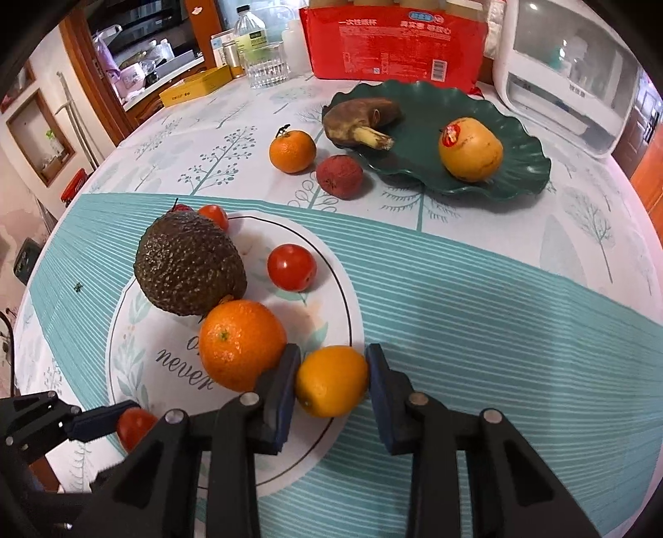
Estimate the distance that separates the dark bumpy avocado @ (189, 262) and the big orange @ (241, 343). (Unit: m)
0.050
What is the distance between the camera and the dark bumpy avocado @ (189, 262), in m?
0.113
From the camera, how far is the cherry tomato @ (292, 267), in m?
0.135
The mandarin @ (292, 150) or the browned banana @ (365, 118): which one is nearer the camera?
browned banana
Say the depth of the wavy green plate @ (526, 174). (Unit: m)
0.163
